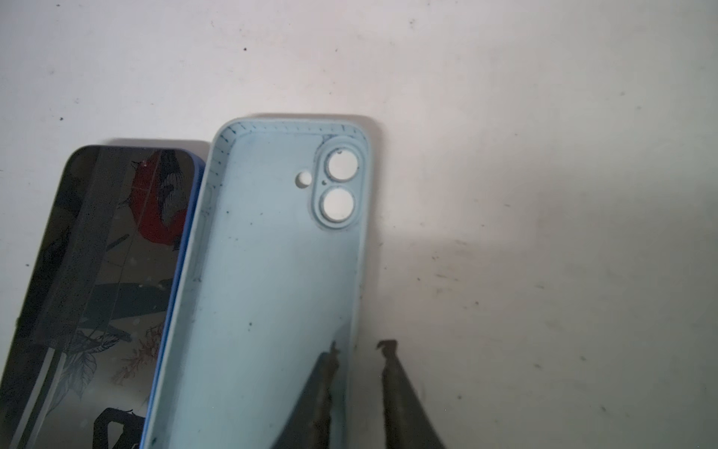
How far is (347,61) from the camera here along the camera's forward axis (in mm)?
128

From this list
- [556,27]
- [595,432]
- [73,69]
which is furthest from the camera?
[73,69]

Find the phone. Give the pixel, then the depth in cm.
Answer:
[109,272], 11.0 cm

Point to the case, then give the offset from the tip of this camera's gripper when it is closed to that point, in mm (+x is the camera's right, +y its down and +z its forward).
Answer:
(272, 272), offset (-36, -29, 16)

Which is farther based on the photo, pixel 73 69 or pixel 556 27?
pixel 73 69

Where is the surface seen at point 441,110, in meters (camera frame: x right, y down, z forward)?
(0.039, -0.048, 0.118)

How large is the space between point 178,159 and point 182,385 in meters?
0.091

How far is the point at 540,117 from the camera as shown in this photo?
0.373ft

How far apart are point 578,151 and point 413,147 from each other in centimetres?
7.0

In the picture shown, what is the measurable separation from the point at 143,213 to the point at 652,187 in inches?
8.57

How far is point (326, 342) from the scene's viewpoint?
0.337ft

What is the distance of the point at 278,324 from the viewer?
0.347 feet

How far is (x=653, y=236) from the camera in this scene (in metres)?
0.100

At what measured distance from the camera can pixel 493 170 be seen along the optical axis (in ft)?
0.363

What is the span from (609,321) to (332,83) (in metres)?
0.150

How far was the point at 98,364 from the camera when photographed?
10.3 centimetres

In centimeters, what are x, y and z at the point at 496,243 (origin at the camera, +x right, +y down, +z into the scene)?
(5.8, 0.9, 10.5)

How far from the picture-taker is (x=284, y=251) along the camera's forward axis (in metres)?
0.112

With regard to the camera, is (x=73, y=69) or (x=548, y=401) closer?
(x=548, y=401)
